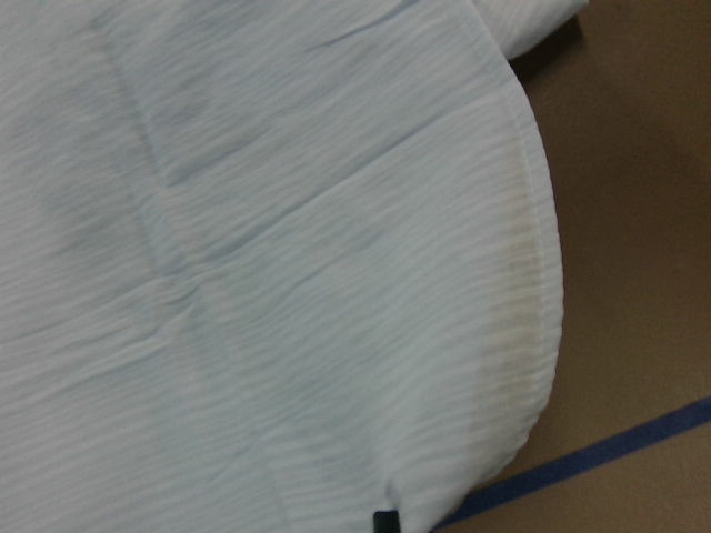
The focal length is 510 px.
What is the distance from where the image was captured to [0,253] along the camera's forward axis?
0.259 metres

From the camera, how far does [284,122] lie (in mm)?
230

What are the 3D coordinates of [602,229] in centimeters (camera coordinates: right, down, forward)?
(10.4, -1.5, 21.7)

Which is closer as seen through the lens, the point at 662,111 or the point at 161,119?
the point at 662,111

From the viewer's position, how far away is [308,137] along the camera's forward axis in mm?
229

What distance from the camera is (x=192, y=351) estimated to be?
24.1 cm

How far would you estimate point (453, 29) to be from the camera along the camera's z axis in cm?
21.7

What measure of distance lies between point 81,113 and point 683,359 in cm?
29.4

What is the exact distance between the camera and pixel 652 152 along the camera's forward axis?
0.212 meters

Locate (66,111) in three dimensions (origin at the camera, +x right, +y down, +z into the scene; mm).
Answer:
(-142, -75, 251)

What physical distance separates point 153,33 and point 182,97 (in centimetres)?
3.2

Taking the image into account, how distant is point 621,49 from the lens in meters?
0.211

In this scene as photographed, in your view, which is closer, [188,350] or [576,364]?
[576,364]

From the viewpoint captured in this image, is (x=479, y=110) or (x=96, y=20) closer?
(x=479, y=110)

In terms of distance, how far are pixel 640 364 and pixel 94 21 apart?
292mm

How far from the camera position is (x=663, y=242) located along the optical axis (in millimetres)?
213

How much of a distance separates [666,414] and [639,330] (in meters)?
0.036

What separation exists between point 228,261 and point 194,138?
59mm

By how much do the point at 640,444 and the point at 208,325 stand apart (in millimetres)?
194

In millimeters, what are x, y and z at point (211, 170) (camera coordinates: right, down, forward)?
(-67, -43, 236)

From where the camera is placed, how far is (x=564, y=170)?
218mm
